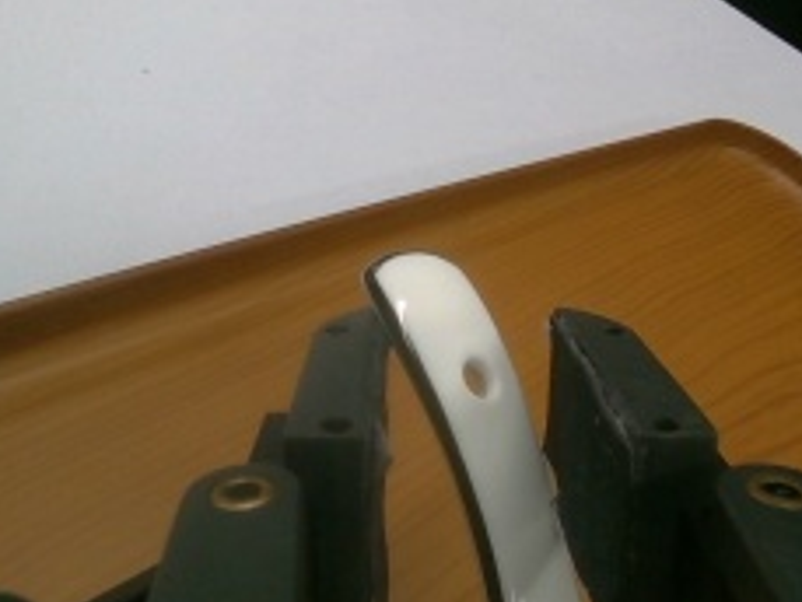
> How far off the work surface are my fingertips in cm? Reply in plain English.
The tips are 5.3 cm up.
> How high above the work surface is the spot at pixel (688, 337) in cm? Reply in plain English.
It's 0.0 cm up.
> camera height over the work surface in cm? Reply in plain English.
It's 13.2 cm up.
